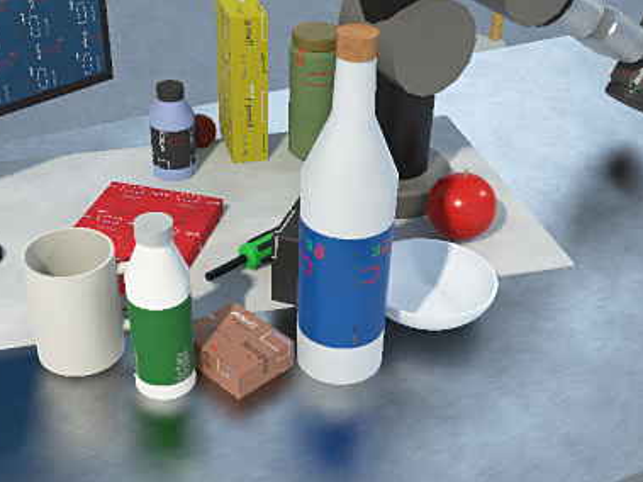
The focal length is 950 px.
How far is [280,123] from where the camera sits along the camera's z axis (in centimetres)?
122.0

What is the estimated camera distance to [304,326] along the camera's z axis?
2.622ft

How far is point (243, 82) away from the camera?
1.068 m

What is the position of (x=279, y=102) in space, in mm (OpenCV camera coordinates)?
(-57, -184, 1269)

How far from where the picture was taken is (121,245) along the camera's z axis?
0.938 meters

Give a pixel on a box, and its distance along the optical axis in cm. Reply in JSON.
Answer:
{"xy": [243, 73], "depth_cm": 106.2}

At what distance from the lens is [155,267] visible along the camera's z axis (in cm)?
72.3

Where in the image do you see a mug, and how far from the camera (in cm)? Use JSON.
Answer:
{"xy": [77, 302], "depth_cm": 76.4}

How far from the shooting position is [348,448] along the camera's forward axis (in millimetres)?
750

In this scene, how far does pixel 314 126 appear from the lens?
3.602 feet

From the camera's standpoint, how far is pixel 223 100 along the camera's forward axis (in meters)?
1.136
